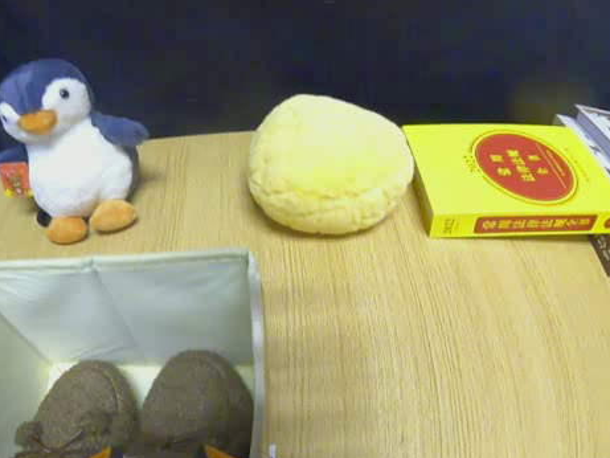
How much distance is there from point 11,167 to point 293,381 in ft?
1.313

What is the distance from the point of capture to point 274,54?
0.590m

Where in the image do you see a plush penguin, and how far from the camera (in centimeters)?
[72,151], 39.8 centimeters

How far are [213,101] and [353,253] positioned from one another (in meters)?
0.376

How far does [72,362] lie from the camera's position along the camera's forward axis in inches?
11.54

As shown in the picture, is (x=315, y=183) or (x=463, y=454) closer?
(x=463, y=454)

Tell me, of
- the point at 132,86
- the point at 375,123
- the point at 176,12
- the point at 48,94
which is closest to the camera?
the point at 48,94

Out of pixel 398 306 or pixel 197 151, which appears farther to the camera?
pixel 197 151

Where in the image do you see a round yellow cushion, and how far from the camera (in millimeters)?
[331, 163], 392 millimeters

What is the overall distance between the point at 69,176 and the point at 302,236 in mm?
257

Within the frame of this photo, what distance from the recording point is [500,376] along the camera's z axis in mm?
352

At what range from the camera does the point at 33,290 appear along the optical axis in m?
0.230

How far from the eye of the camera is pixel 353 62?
0.594 meters

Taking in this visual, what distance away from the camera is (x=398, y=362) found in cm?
36.1

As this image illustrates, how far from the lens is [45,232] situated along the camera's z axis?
0.460m

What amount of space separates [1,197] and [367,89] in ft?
1.862

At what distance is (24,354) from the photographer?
261 mm

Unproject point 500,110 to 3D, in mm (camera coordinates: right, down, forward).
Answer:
(331, -219, 630)

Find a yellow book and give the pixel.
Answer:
[514, 179]

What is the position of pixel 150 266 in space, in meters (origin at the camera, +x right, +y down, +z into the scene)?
(-0.083, 0.023, 0.224)

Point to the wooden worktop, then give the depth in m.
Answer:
[488, 420], 0.323 m
